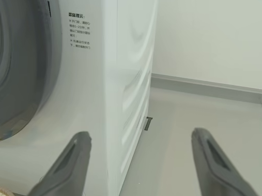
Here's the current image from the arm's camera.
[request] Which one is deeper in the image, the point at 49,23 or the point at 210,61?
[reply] The point at 210,61.
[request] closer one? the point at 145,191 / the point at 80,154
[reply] The point at 80,154.
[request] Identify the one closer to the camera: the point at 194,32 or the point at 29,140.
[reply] The point at 29,140.
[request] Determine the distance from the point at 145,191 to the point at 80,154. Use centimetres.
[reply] 60.8 cm.
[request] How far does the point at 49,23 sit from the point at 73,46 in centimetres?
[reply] 4.7 cm.
